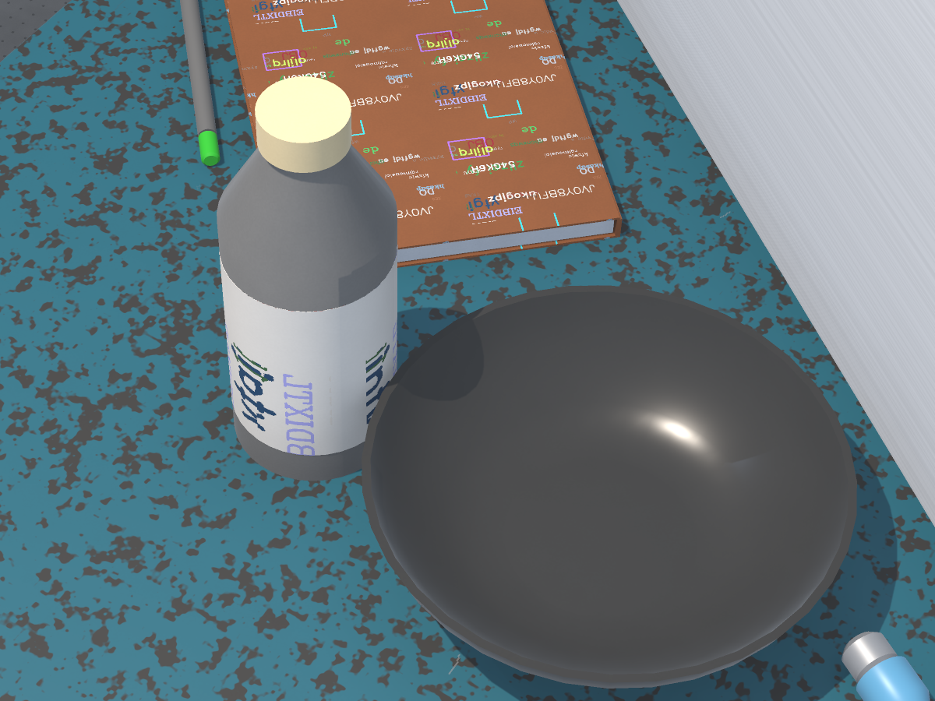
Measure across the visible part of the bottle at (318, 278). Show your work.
Real size ~ 5.8 cm
Edges: (221, 278), (396, 278)
Apparent size = 396 - 221 = 175 px
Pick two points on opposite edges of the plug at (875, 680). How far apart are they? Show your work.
Real size ~ 1.9 cm
Edges: (858, 693), (905, 659)
Apparent size = sqrt((905 - 858)**2 + (693 - 659)**2) = 58 px
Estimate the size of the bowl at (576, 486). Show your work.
Real size ~ 16.5 cm
Edges: (362, 486), (856, 486)
Apparent size = 856 - 362 = 494 px
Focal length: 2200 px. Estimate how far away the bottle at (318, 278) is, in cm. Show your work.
Distance from the camera = focal length * real size / apparent size = 2200 * 5.8 / 175 = 72.9 cm
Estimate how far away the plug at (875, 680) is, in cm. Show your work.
Distance from the camera = focal length * real size / apparent size = 2200 * 1.9 / 58 = 72.1 cm
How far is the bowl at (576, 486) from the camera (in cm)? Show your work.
Distance from the camera = focal length * real size / apparent size = 2200 * 16.5 / 494 = 73.5 cm
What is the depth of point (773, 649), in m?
0.745
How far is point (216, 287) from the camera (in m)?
0.844
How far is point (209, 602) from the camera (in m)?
0.751
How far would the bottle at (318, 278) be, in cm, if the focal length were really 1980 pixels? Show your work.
Distance from the camera = focal length * real size / apparent size = 1980 * 5.8 / 175 = 65.6 cm
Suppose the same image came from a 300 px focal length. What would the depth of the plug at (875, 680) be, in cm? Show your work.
Distance from the camera = focal length * real size / apparent size = 300 * 1.9 / 58 = 9.8 cm
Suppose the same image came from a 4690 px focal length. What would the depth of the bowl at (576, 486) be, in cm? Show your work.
Distance from the camera = focal length * real size / apparent size = 4690 * 16.5 / 494 = 156.6 cm
